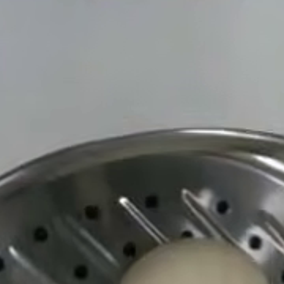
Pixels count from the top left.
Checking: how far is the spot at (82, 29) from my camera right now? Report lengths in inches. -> 15.2 in
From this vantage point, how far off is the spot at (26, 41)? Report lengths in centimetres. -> 37.8 cm
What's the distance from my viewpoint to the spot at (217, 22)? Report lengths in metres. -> 0.406 m
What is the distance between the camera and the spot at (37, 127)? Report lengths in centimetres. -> 37.6 cm
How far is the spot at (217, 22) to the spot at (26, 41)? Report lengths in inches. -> 5.6 in
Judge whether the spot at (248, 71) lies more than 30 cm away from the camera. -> Yes
